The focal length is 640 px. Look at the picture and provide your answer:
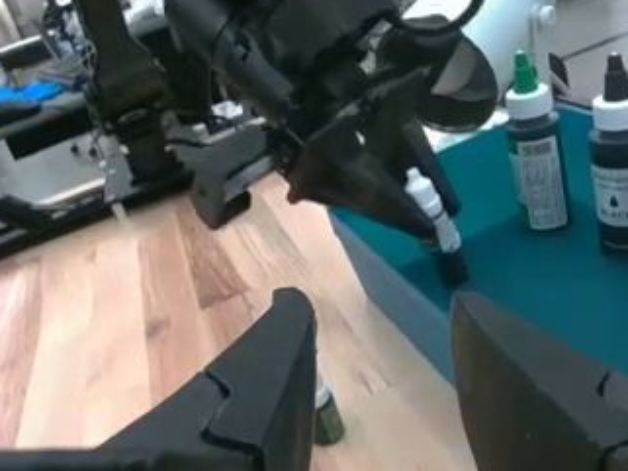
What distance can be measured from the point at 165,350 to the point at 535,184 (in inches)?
10.88

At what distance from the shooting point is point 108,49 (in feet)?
2.107

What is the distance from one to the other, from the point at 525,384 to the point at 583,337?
29.0 cm

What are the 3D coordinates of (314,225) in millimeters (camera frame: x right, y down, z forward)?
(0, -9, 552)

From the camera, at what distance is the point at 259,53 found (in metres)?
0.341

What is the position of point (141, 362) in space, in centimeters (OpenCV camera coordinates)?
(-11.8, 8.7, 44.4)

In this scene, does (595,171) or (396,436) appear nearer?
(396,436)

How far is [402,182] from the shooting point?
36.5cm

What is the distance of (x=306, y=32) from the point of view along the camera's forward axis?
314 mm

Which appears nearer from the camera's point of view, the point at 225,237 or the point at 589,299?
the point at 589,299

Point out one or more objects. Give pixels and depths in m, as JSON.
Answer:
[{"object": "white-capped dark bottle", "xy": [439, 225], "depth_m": 0.348}]

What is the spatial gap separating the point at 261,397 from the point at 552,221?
0.401 metres

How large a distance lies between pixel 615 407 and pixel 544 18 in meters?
0.515

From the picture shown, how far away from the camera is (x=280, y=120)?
0.343 meters

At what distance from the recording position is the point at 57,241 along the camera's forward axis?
2.317ft

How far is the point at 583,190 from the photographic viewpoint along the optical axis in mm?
447

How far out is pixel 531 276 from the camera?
0.400m

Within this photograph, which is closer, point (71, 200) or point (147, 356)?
point (147, 356)
